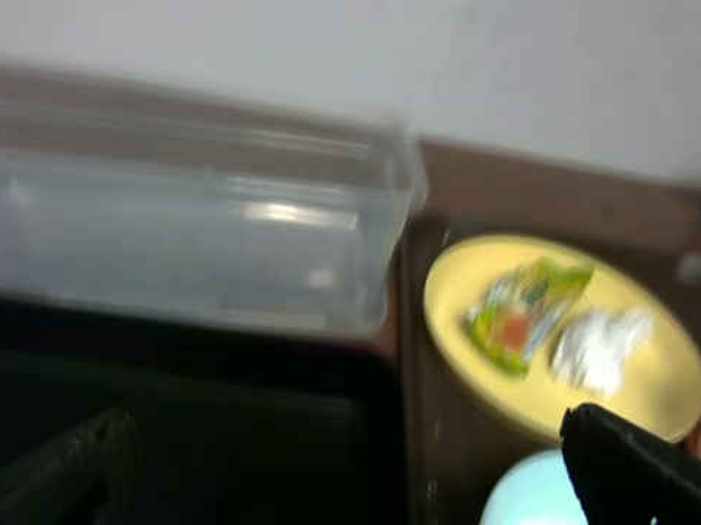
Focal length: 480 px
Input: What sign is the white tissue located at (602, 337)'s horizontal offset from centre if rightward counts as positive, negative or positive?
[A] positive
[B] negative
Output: A
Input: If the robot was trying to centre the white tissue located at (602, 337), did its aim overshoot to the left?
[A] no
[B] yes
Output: B
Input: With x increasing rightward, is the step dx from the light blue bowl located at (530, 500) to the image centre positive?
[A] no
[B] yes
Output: A
